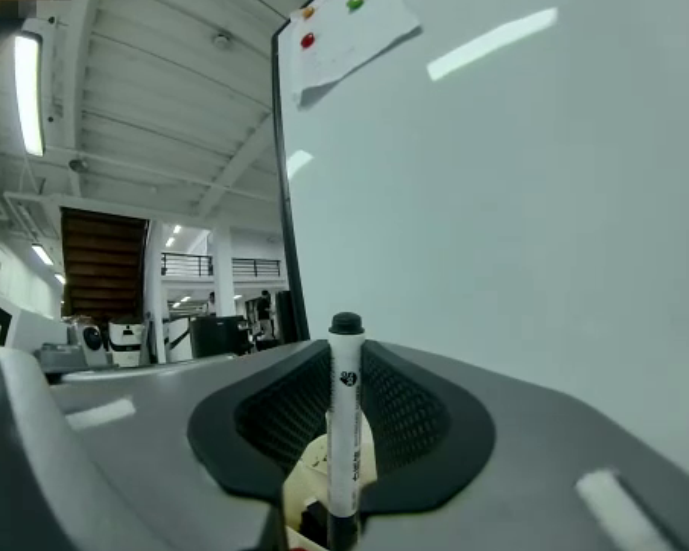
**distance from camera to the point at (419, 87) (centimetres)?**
16.5 centimetres.

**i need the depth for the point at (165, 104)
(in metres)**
1.244 metres.

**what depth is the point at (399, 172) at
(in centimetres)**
18.5 centimetres.

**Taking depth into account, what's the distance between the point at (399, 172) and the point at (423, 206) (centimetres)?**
4.0 centimetres.

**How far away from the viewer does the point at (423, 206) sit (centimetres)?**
17.4 centimetres.

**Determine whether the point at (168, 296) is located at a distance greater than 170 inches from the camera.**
No.

